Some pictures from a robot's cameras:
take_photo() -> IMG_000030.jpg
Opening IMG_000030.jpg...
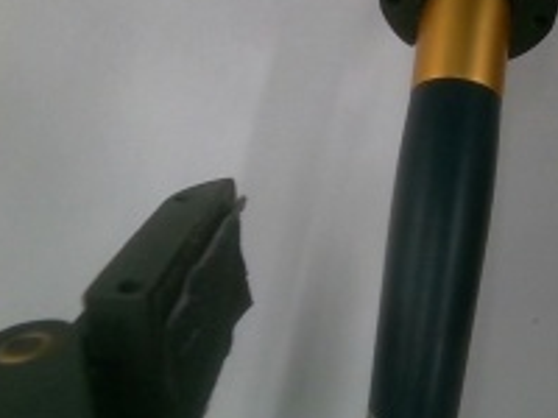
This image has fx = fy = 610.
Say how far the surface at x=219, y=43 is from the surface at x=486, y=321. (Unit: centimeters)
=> Estimated: 10.6 centimetres.
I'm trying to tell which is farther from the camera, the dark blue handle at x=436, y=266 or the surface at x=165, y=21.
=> The surface at x=165, y=21 lies farther out.
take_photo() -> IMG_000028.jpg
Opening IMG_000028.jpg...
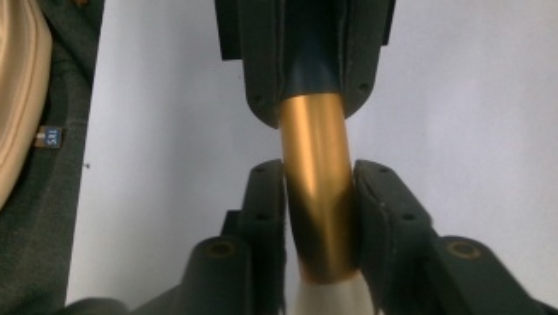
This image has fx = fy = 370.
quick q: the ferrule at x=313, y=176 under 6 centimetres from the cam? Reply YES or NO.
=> NO
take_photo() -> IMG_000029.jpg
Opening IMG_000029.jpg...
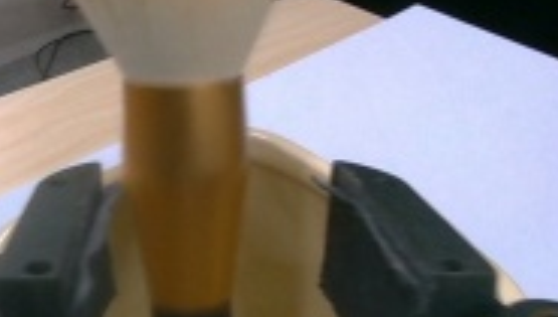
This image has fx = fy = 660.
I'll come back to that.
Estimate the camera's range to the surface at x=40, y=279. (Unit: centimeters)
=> It's about 7.2 centimetres away.
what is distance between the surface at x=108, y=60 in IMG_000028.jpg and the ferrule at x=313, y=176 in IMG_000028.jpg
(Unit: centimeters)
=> They're about 12.4 centimetres apart.
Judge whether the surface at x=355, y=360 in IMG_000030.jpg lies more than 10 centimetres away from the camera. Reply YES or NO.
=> YES
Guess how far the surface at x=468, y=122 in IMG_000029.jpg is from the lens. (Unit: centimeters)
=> It's 41.5 centimetres away.
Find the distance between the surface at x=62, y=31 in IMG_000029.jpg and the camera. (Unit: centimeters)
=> Somewhere near 181.5 centimetres.
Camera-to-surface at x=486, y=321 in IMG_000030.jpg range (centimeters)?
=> It's about 14.9 centimetres away.
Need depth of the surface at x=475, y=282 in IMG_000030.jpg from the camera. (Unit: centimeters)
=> 8.4 centimetres.
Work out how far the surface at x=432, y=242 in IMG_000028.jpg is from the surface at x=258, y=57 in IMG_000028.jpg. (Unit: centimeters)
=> I get 5.1 centimetres.
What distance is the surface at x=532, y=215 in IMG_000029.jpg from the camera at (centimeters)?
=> Maybe 34.8 centimetres.
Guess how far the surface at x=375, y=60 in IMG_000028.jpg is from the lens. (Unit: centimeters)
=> I'd estimate 8.5 centimetres.
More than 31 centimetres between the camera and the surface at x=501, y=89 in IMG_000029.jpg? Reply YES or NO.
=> YES
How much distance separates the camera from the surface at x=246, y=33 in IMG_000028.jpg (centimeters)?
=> Roughly 7.7 centimetres.
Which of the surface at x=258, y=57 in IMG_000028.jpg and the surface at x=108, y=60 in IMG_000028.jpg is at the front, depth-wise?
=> That's the surface at x=258, y=57 in IMG_000028.jpg.
